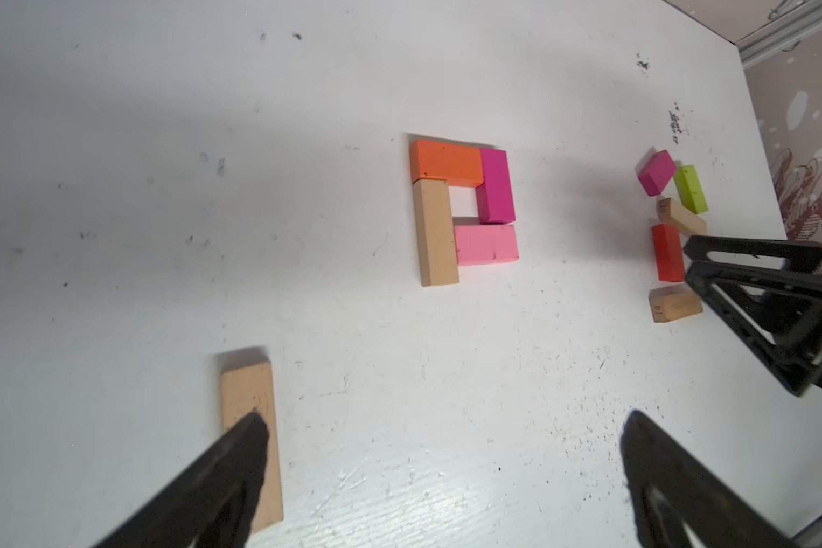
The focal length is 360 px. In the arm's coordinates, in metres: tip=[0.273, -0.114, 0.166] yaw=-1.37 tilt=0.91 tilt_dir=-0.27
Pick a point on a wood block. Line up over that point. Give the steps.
Wood block: at (434, 223)
Going straight down, the gripper lands at: (315, 381)
Offset right in the picture: about 0.073 m
Offset up in the picture: about 0.100 m
Picture right, in the arm's axes = (cos(yaw), sin(yaw)) = (cos(-1.37), sin(-1.37)) = (0.199, -0.980)
Picture up, in the arm's axes = (-sin(yaw), cos(yaw)) = (0.980, 0.199)
Move = offset right * picture right + offset up * picture up = 0.073 * (0.199, -0.980) + 0.100 * (0.980, 0.199) = (0.113, -0.052) m
New position = tip + move = (0.273, -0.114) + (0.113, -0.052) = (0.386, -0.166) m
Distance to move = sqrt(0.113^2 + (-0.052)^2) = 0.124 m
Lined up to begin with (within 0.02 m)? 0.124 >= 0.02, so no
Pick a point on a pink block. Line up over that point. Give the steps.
Pink block: at (495, 206)
Going straight down, the gripper lands at: (315, 381)
Offset right in the picture: about 0.129 m
Offset up in the picture: about 0.123 m
Picture right, in the arm's axes = (cos(yaw), sin(yaw)) = (cos(-1.37), sin(-1.37)) = (0.199, -0.980)
Picture up, in the arm's axes = (-sin(yaw), cos(yaw)) = (0.980, 0.199)
Move = offset right * picture right + offset up * picture up = 0.129 * (0.199, -0.980) + 0.123 * (0.980, 0.199) = (0.146, -0.102) m
New position = tip + move = (0.273, -0.114) + (0.146, -0.102) = (0.419, -0.216) m
Distance to move = sqrt(0.146^2 + (-0.102)^2) = 0.178 m
Lined up to begin with (within 0.02 m)? 0.178 >= 0.02, so no
